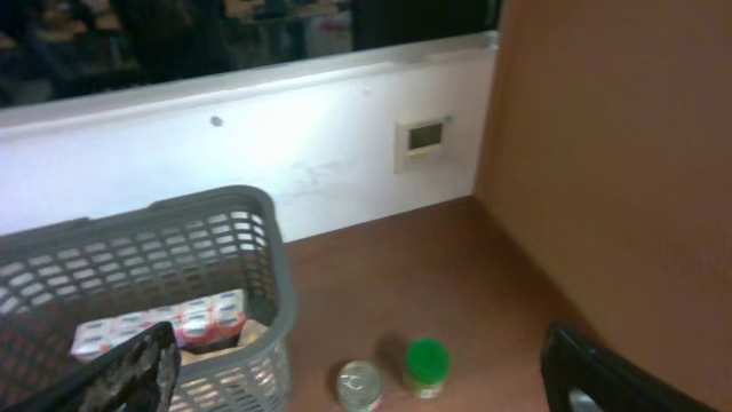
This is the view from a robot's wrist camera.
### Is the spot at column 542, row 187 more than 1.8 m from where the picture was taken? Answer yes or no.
No.

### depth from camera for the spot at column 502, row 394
Around 0.607 m.

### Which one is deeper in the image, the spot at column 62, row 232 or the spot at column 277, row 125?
The spot at column 277, row 125 is the farther one.

